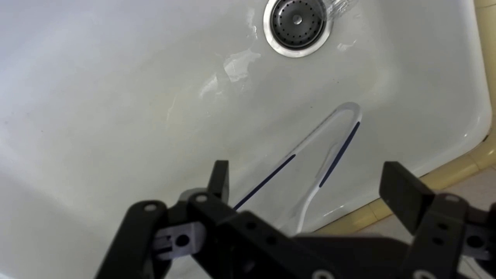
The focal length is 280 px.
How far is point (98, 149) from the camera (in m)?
0.51
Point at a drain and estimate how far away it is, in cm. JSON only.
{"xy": [298, 24], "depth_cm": 44.7}
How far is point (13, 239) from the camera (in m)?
0.46
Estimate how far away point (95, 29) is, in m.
0.41
